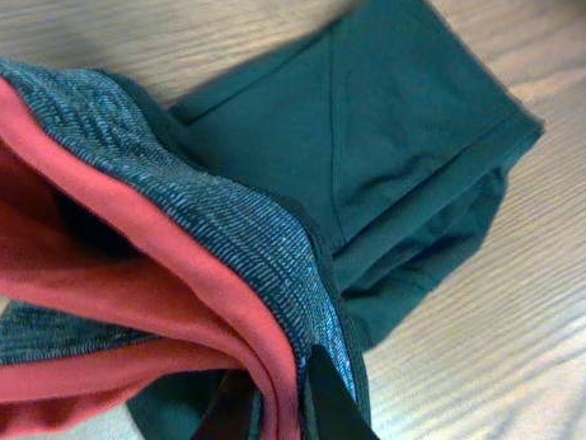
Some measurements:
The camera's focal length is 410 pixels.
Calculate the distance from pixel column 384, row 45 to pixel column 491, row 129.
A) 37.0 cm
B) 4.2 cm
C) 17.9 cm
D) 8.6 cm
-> D
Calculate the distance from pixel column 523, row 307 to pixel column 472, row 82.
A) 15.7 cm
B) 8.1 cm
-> A
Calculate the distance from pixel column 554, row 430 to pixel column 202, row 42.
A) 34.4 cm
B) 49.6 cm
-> A
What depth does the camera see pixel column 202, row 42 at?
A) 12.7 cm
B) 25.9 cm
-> B
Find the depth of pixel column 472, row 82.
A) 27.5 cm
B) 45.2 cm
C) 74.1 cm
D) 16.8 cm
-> A
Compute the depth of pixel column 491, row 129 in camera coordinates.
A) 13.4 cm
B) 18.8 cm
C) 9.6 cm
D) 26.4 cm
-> D
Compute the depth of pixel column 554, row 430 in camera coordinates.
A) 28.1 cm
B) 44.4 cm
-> A
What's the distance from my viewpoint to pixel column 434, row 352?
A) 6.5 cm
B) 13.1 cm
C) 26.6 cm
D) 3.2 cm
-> C
